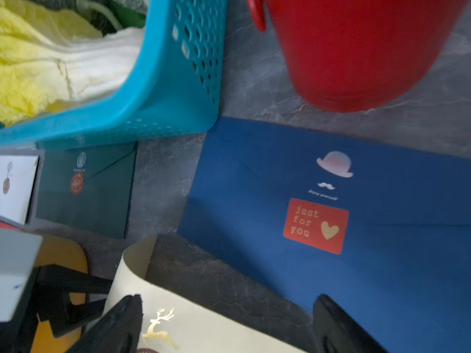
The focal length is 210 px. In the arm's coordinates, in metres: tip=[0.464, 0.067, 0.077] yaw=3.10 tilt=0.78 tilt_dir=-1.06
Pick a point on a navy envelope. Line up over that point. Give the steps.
Navy envelope: at (429, 276)
Going straight down, the gripper lands at: (269, 276)
Gap right in the picture ≈ 0.089 m
Gap up in the picture ≈ 0.010 m
Picture right, in the arm's axes = (cos(yaw), sin(yaw)) = (cos(3.10), sin(3.10)) = (-0.999, 0.042)
Picture up, in the arm's axes = (-sin(yaw), cos(yaw)) = (-0.042, -0.999)
Move = gap right · picture right + gap up · picture up = 0.089 · (-0.999, 0.042) + 0.010 · (-0.042, -0.999) = (-0.089, -0.006) m
Goal = tip + move = (0.464, 0.067) + (-0.089, -0.006) = (0.375, 0.061) m
Distance to move = √((-0.089)² + (-0.006)²) = 0.089 m
Lined up to begin with (within 0.02 m)? 0.089 ≥ 0.02, so no
